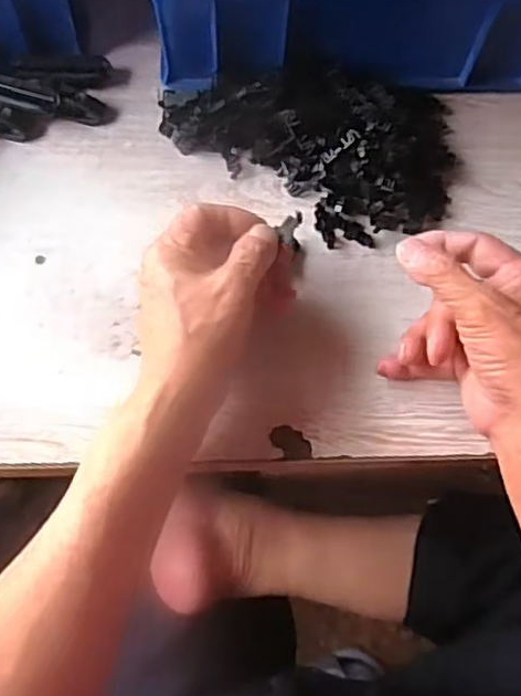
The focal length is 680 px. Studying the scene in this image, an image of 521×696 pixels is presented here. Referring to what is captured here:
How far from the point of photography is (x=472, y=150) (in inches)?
19.88

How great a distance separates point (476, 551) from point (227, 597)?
198 mm

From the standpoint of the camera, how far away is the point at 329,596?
571 millimetres

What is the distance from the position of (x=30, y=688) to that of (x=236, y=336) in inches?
7.62

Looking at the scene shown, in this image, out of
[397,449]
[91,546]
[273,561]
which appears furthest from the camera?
[273,561]

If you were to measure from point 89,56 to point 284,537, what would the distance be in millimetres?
422

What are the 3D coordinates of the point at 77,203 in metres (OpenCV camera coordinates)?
(-0.131, -0.103, 0.478)

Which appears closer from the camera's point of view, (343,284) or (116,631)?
(116,631)

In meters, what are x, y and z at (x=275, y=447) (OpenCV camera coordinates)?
(0.009, 0.060, 0.422)

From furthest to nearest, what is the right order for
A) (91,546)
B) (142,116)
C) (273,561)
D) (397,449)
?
(273,561) → (142,116) → (397,449) → (91,546)

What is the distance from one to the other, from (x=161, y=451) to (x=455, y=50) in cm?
35.8

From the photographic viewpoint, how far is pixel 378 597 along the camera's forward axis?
0.577m

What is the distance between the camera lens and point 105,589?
0.358m

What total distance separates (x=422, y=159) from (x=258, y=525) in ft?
1.058

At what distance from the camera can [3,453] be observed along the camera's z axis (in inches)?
16.64

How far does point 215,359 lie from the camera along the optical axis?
1.225 feet

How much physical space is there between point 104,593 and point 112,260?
213 millimetres

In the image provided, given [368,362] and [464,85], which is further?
[464,85]

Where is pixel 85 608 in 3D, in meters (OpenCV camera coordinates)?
(-0.086, 0.126, 0.349)

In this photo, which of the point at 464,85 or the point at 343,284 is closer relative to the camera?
the point at 343,284

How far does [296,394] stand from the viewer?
1.411ft

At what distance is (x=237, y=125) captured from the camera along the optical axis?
485 millimetres

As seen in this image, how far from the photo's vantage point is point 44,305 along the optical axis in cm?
45.3
